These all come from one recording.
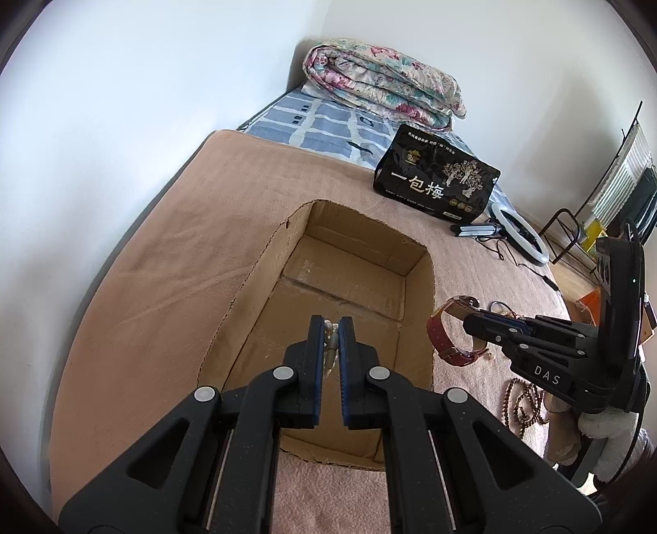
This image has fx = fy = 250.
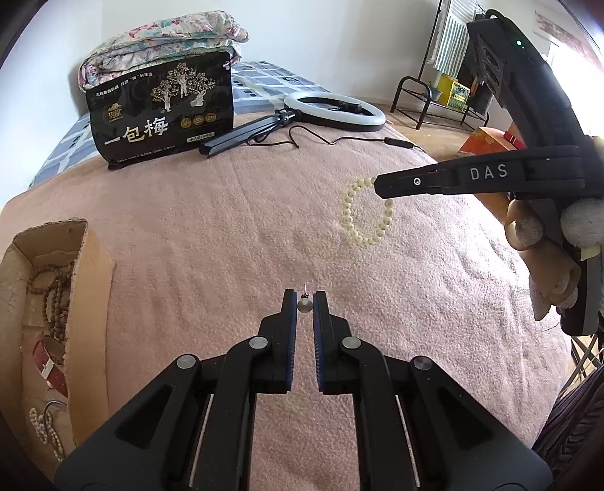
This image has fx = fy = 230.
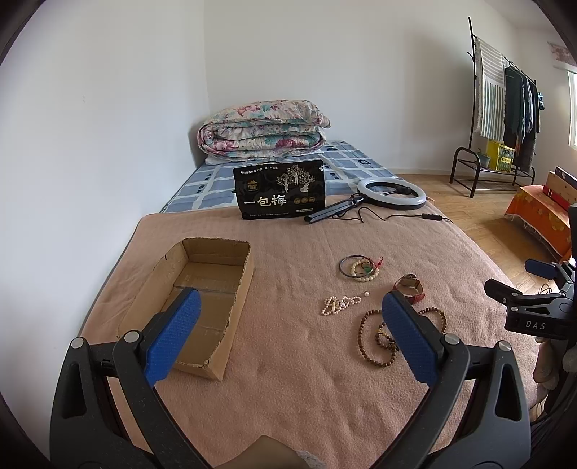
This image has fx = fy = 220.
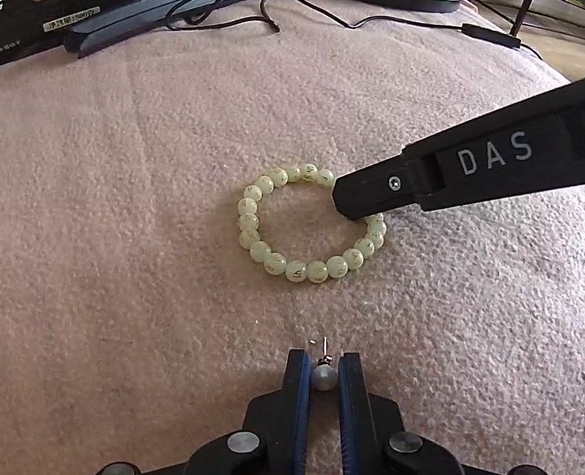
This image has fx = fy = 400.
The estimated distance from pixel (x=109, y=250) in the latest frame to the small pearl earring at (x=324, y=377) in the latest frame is 92 millimeters.
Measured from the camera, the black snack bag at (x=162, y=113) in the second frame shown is 267 millimeters away.
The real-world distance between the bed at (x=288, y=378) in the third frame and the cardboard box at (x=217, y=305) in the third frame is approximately 178 millimeters.
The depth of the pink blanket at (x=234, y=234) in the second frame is 233 millimeters.
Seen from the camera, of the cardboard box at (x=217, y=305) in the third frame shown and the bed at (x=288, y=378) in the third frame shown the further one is the cardboard box.
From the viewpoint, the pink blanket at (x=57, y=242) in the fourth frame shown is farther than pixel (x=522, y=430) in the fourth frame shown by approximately 31 millimeters.
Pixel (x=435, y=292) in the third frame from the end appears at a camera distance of 216 millimeters.
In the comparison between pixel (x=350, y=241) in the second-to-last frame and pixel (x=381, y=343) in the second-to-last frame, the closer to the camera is pixel (x=381, y=343) in the second-to-last frame.
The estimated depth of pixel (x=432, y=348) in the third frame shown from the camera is 61 millimeters.
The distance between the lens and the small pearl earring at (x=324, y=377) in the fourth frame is 117 millimeters.
